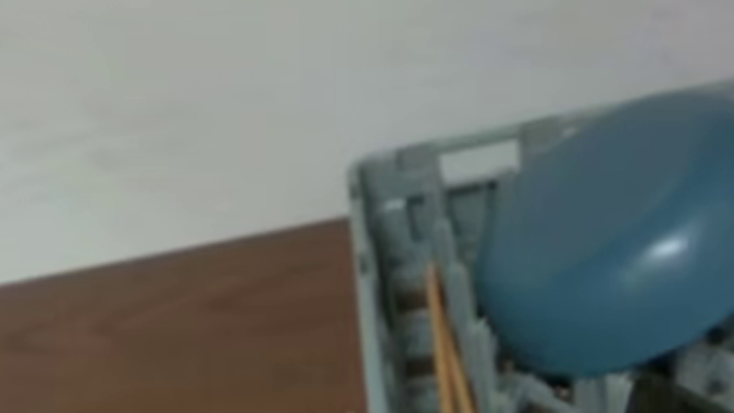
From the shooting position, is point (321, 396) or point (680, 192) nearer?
point (680, 192)

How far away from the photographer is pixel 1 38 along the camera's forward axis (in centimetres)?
58.0

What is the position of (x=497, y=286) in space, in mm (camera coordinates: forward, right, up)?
(421, 72, -45)

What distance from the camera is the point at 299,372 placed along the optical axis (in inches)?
20.30

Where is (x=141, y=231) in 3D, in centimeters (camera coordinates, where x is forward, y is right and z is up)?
(67.8, -22.2, -2.5)

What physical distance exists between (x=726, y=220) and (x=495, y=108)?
1.005 feet

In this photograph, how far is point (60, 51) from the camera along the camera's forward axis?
589 millimetres

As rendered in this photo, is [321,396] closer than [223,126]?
Yes

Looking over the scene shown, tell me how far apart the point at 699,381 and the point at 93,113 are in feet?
1.649

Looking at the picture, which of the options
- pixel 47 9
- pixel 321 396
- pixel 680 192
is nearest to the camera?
pixel 680 192

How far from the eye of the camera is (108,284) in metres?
0.661

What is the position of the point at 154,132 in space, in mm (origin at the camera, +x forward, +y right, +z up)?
(630, -194, 67)

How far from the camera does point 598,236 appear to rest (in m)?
0.384

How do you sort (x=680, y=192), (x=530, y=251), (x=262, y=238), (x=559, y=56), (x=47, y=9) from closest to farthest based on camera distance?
(x=680, y=192)
(x=530, y=251)
(x=47, y=9)
(x=559, y=56)
(x=262, y=238)

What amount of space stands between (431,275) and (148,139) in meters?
0.286

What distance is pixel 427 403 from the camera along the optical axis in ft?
1.474

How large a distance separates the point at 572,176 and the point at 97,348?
396 mm

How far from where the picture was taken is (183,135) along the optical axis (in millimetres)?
634

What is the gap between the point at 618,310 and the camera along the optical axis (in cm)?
36.5

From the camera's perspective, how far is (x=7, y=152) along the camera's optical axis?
62.9 cm

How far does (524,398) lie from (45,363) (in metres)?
0.384

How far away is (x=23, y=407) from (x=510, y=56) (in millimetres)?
490

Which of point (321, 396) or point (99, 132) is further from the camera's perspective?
point (99, 132)
